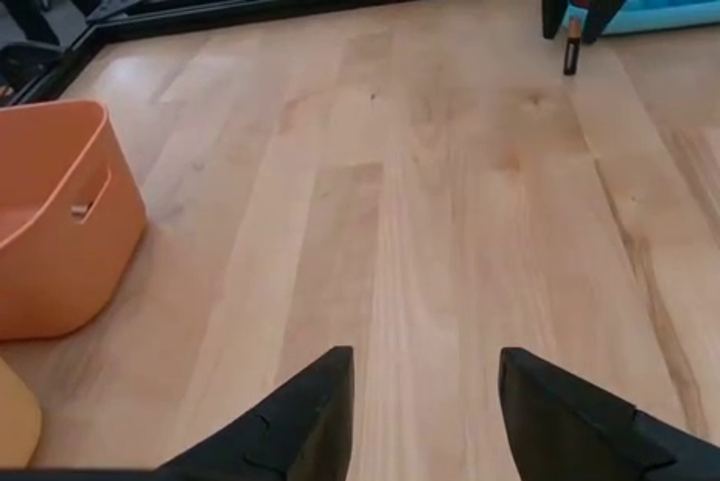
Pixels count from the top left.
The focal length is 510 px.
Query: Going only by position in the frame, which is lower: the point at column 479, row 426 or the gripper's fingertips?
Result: the point at column 479, row 426
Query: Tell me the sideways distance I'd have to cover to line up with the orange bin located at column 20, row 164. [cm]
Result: left by 26 centimetres
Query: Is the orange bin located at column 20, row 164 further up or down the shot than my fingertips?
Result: up
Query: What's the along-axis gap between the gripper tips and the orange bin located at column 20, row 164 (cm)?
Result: 25 centimetres
